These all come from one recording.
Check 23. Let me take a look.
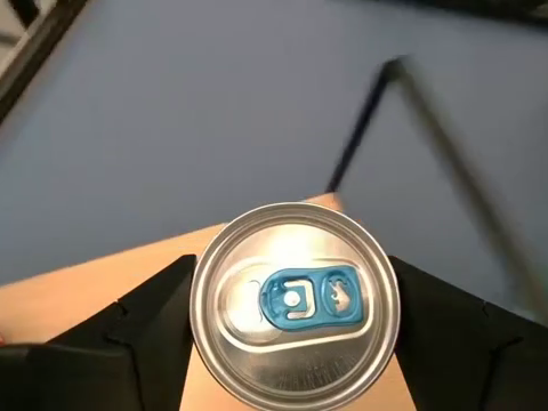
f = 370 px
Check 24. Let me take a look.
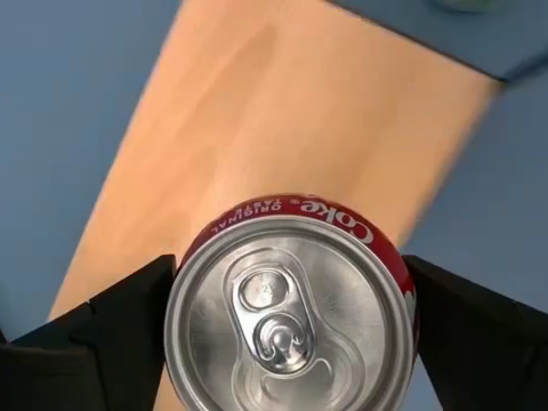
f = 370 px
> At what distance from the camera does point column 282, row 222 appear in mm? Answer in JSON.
{"answer_mm": 89}
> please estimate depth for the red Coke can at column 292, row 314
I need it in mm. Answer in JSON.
{"answer_mm": 89}
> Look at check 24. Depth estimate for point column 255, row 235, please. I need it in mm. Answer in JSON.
{"answer_mm": 90}
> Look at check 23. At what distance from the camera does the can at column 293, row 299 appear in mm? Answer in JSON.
{"answer_mm": 104}
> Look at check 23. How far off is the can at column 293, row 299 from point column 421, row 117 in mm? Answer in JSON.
{"answer_mm": 357}
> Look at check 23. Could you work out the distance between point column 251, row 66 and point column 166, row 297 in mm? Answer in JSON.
{"answer_mm": 386}
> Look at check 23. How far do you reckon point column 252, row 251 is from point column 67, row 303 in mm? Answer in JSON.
{"answer_mm": 215}
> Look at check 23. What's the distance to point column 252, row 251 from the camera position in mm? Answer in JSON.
{"answer_mm": 109}
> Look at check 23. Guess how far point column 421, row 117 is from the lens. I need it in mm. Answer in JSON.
{"answer_mm": 404}
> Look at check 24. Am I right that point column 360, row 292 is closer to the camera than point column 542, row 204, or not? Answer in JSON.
{"answer": true}
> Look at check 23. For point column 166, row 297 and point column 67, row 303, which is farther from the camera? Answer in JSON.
{"answer": "point column 67, row 303"}
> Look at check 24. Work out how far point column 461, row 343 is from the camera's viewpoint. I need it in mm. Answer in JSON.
{"answer_mm": 77}
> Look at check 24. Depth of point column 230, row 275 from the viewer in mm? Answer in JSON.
{"answer_mm": 90}
